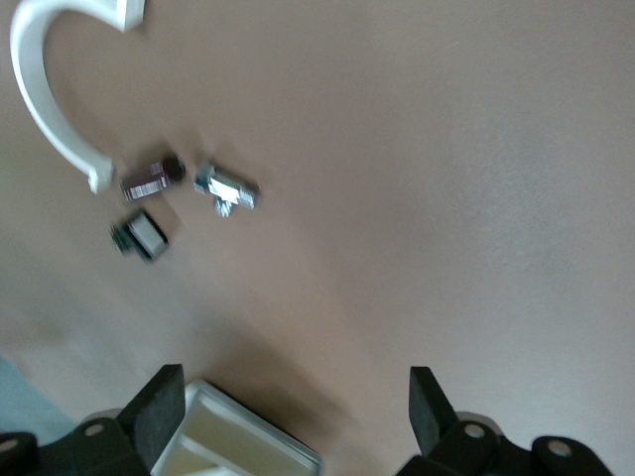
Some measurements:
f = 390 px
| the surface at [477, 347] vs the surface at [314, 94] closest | surface at [314, 94] |
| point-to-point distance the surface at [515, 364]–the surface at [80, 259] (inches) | 22 |
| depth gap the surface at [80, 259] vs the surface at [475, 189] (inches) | 7 |
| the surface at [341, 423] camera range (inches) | 24 |
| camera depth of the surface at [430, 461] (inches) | 3 |
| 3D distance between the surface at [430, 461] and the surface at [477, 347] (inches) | 15 |
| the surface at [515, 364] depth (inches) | 17 |
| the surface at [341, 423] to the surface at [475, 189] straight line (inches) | 17 |
